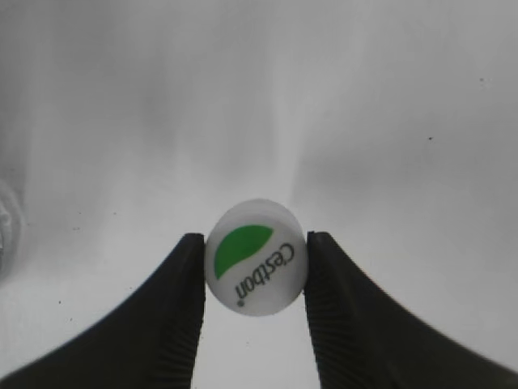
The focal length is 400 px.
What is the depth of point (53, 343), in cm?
17.4
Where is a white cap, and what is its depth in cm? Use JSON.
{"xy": [255, 256], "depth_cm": 10.7}
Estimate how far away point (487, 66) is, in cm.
14.1
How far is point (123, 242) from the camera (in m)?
0.164
